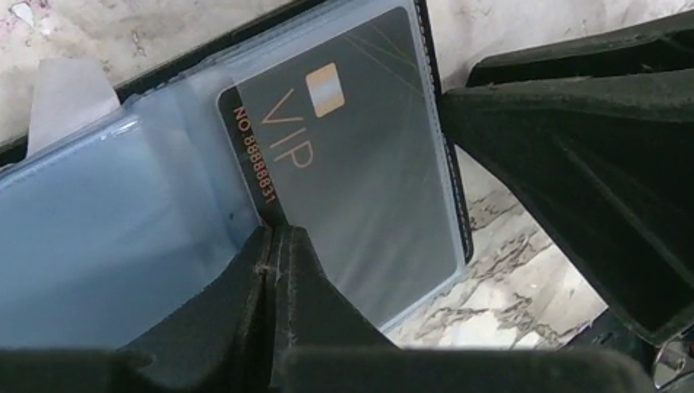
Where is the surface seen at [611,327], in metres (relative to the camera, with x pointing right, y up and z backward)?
(0.118, -0.059, -0.295)

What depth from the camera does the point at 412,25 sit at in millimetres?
158

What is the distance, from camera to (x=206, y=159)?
0.447ft

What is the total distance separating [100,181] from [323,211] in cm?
5.6

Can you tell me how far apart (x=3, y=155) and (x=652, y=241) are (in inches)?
5.46

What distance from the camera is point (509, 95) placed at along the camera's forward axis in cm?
15.7

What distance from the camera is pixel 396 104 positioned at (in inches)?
6.39

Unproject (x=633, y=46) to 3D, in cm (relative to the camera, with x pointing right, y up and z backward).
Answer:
(6.7, 3.6, -15.1)

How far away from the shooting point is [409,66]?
0.161m

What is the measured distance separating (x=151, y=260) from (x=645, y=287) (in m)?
0.114

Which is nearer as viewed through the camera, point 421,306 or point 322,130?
point 322,130

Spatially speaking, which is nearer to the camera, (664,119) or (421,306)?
(664,119)

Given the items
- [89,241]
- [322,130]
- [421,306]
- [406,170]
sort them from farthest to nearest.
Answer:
[421,306], [406,170], [322,130], [89,241]

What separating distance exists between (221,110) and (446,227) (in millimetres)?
83

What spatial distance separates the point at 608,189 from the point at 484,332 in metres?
0.101

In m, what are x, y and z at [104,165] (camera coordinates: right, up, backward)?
(-0.048, 0.006, -0.122)

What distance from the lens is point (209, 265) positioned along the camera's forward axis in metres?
0.142

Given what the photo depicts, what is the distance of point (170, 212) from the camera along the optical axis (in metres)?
0.132

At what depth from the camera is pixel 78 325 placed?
4.99 inches

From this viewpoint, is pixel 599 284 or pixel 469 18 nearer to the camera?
pixel 599 284

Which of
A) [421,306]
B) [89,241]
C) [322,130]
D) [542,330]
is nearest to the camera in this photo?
[89,241]

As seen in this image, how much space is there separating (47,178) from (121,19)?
0.036m

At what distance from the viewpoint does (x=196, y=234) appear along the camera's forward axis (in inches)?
5.43
